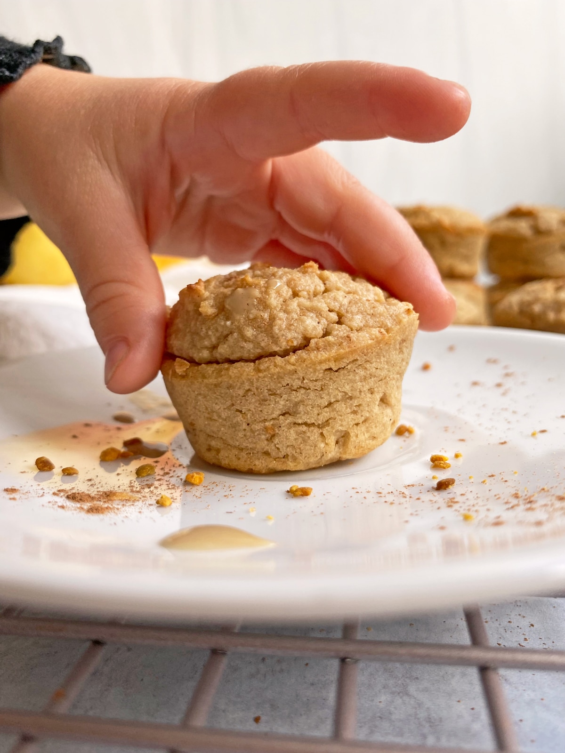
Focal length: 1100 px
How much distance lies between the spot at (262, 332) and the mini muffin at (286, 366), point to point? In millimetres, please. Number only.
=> 8
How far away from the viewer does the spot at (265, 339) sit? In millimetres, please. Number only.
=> 210
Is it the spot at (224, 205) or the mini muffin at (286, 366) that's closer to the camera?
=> mini muffin at (286, 366)
